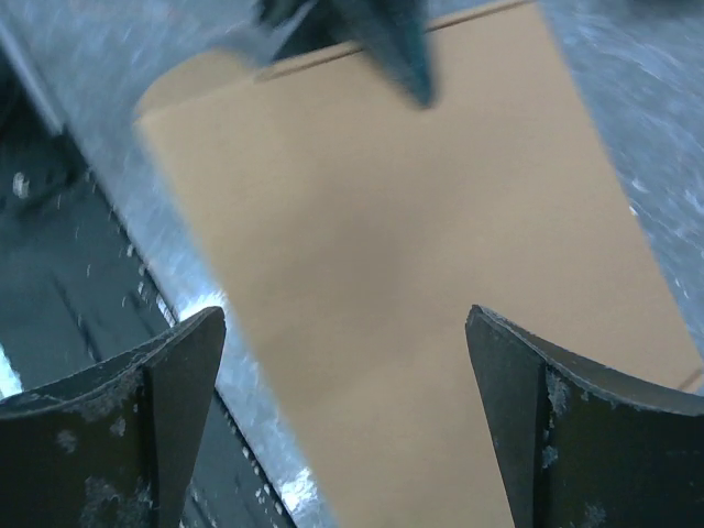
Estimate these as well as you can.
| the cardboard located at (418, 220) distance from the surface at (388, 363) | 0.07 m |
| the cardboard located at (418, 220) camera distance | 0.22 m |
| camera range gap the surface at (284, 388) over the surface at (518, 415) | 0.08 m |
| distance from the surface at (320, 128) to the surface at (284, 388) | 0.12 m |
